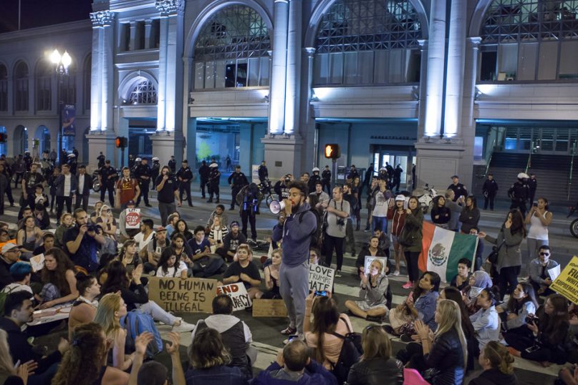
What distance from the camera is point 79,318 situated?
6166mm

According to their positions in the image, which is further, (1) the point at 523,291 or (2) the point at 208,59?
(2) the point at 208,59

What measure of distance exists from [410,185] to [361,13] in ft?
30.0

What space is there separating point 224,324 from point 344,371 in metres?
1.39

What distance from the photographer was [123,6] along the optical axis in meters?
35.7

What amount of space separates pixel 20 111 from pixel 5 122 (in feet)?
7.69

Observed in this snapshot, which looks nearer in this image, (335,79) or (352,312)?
(352,312)

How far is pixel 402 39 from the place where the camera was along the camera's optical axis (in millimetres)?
25756

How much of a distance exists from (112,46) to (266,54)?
1259 cm

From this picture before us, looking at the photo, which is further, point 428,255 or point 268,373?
point 428,255

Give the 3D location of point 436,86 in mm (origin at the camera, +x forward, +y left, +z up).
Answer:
(23668, -6663, 4765)

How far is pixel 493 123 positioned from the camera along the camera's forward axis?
27.7 m

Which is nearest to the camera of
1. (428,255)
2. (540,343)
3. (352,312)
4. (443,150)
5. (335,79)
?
(540,343)

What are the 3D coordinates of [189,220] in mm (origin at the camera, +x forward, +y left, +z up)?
(19247, 3567, -1021)

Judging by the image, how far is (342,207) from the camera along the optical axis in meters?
12.3

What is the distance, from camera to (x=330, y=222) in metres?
12.0

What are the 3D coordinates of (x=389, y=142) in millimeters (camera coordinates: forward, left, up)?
(33891, -6470, 3250)

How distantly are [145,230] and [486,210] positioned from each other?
51.0ft

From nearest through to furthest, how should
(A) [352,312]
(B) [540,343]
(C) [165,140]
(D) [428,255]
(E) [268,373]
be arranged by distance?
1. (E) [268,373]
2. (B) [540,343]
3. (A) [352,312]
4. (D) [428,255]
5. (C) [165,140]

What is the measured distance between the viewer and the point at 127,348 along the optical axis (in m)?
6.34

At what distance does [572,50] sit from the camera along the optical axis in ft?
72.0

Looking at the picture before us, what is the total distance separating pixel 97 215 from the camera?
12.1 meters

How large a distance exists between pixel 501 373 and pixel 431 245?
702cm
